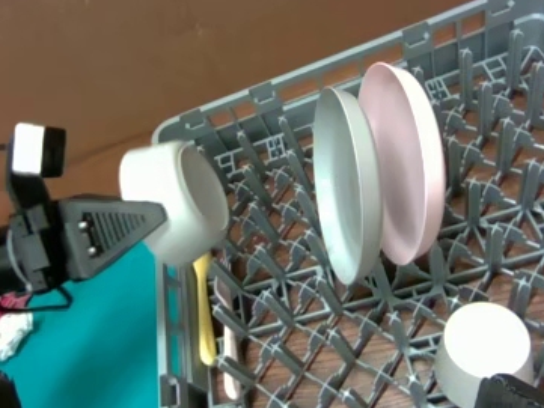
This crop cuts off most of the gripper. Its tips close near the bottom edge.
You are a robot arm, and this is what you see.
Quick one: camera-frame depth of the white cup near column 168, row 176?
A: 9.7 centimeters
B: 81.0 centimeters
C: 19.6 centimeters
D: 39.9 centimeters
D: 39.9 centimeters
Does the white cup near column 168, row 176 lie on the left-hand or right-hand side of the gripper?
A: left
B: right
A: left
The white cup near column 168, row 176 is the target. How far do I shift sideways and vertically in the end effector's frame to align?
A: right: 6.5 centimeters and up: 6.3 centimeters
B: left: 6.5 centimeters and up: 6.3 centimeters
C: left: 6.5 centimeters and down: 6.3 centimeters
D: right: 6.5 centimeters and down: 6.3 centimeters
C: left: 6.5 centimeters and down: 6.3 centimeters
